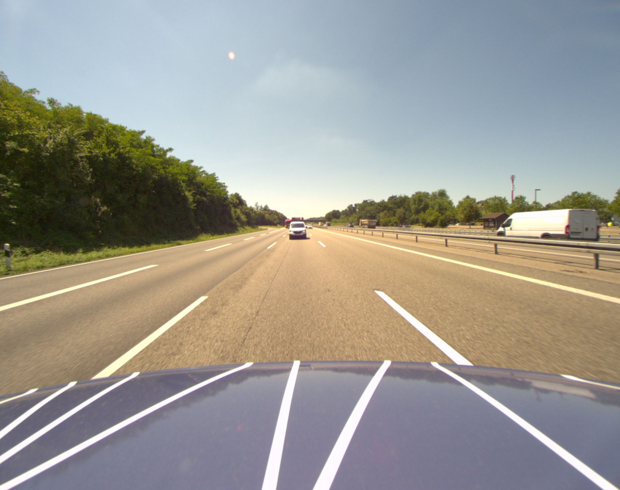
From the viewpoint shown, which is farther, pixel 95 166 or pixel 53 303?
pixel 95 166

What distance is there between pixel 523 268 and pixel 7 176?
24386 mm

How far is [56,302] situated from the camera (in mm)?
5889

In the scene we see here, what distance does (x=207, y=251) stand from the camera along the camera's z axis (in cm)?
1702

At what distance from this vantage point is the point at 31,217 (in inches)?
546

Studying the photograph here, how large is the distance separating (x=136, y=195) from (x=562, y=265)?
100 feet

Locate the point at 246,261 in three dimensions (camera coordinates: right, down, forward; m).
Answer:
(-3.01, 0.72, 12.26)

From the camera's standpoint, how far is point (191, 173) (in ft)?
129

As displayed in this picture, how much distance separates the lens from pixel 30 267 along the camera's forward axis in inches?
400

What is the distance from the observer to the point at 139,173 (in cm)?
2262

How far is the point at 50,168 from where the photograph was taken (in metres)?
15.8

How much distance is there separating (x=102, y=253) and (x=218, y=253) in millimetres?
6645

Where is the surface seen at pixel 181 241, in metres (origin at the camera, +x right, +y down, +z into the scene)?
(-12.58, -0.33, 25.36)

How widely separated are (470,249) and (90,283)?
1727 centimetres

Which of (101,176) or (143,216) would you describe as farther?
(143,216)

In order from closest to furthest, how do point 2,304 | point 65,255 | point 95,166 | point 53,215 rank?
point 2,304 → point 65,255 → point 53,215 → point 95,166

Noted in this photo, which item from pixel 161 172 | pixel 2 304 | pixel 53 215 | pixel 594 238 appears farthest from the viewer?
pixel 161 172

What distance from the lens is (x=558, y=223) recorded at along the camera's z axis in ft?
60.0

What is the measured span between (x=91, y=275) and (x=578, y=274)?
1533 centimetres

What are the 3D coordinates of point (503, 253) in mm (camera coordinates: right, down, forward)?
(9325, 371, 13573)

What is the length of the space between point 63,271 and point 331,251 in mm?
12348

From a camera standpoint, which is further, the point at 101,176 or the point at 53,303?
the point at 101,176

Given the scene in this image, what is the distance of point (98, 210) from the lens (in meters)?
17.7
